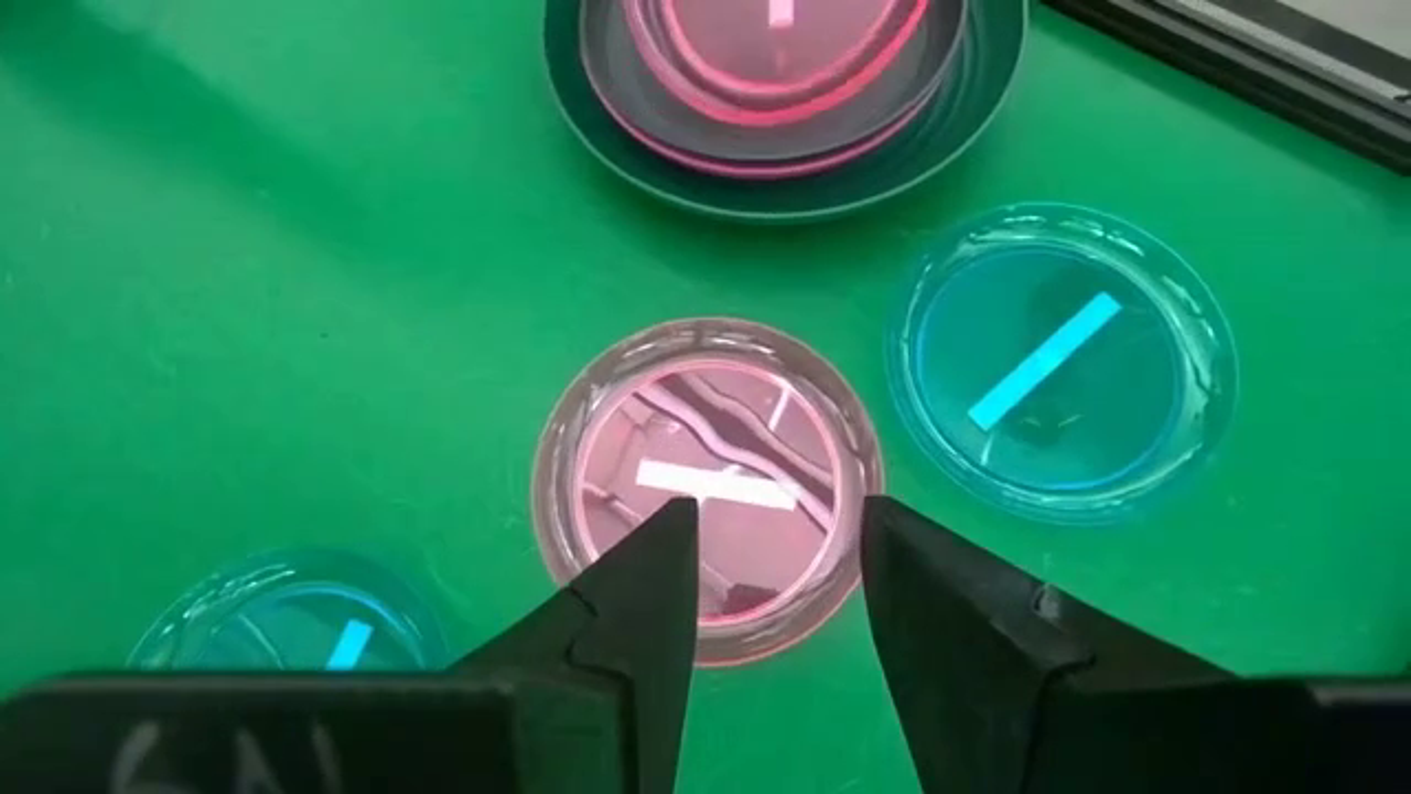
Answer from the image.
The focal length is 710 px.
- To be placed on the translucent cyan plate at <1061, 351>, does the dark green plate at <816, 197> have to go down or up in the frame?
- Down.
- Given that the dark green plate at <816, 197> won't move, must the translucent cyan plate at <1061, 351> go left or right to reach it?
- Left.
- if the fingers only open to 7.1 centimeters, is the translucent cyan plate at <1061, 351> too wide for them?
- Yes.
